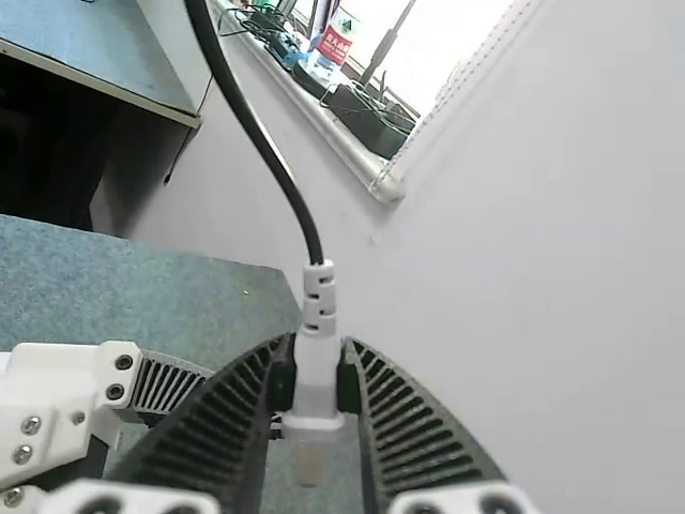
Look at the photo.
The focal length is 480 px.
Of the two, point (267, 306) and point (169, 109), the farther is point (169, 109).
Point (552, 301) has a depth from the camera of 536 millimetres.
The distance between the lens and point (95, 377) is 169 millimetres.
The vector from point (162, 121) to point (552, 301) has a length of 1285 millimetres.
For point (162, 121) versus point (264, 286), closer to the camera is point (264, 286).
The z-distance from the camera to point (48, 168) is 1366 millimetres.
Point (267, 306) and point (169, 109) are 716 millimetres apart.
